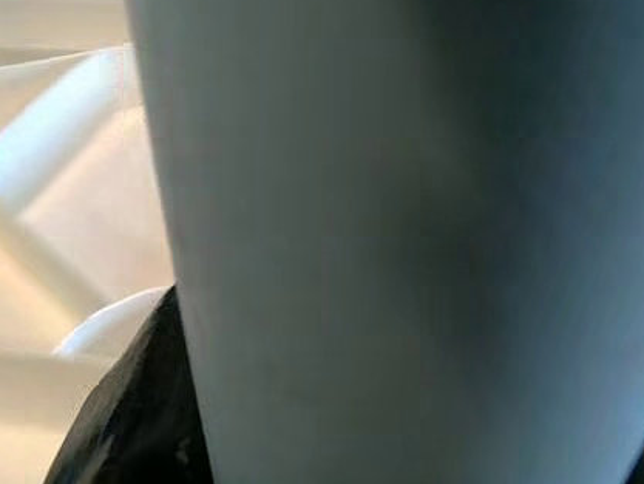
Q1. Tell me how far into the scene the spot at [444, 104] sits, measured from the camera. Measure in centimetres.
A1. 4.6 cm

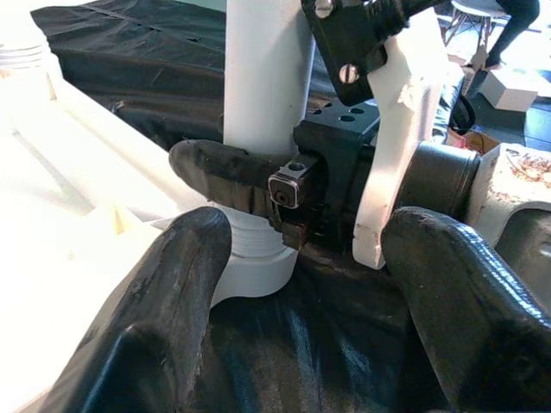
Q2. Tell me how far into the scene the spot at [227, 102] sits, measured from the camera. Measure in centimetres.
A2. 12.9 cm

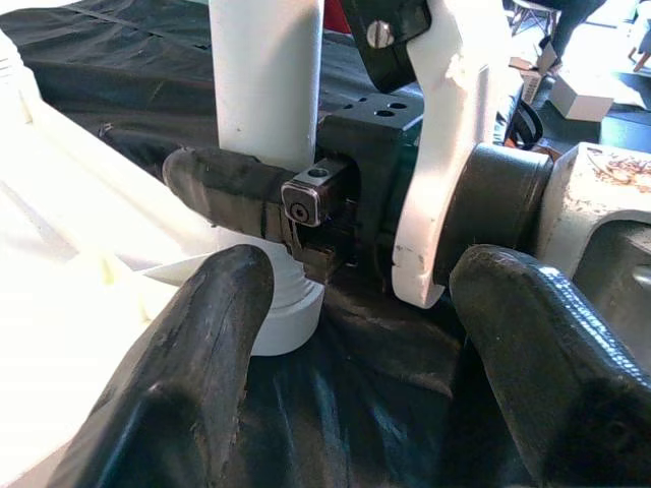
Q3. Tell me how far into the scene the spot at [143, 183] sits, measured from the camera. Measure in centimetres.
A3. 22.1 cm

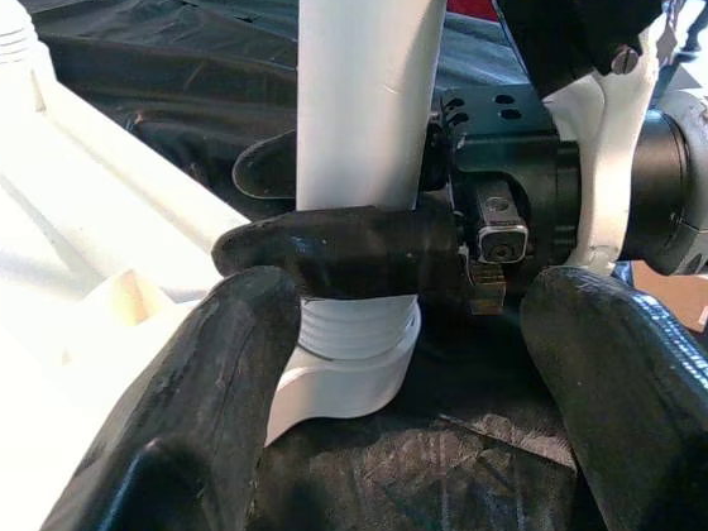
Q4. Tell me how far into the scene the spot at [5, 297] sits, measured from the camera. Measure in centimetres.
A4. 17.5 cm

